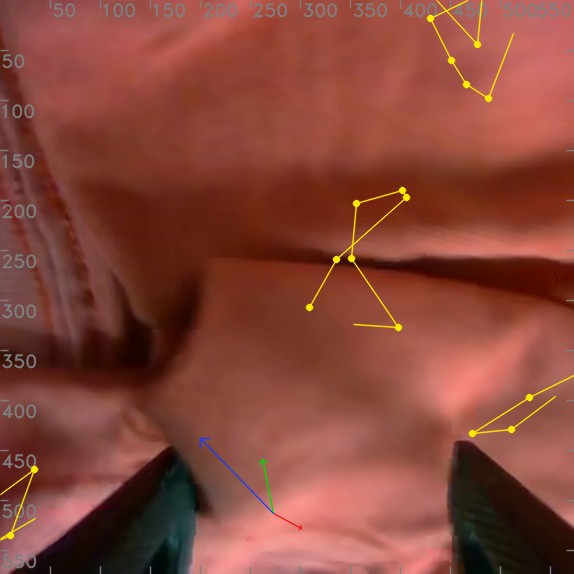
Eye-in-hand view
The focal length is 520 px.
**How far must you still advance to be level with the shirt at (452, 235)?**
2 centimeters ahead.

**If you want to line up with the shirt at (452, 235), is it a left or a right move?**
For the shirt at (452, 235), it's right.

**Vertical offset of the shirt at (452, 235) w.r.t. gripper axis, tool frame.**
4 centimeters up.

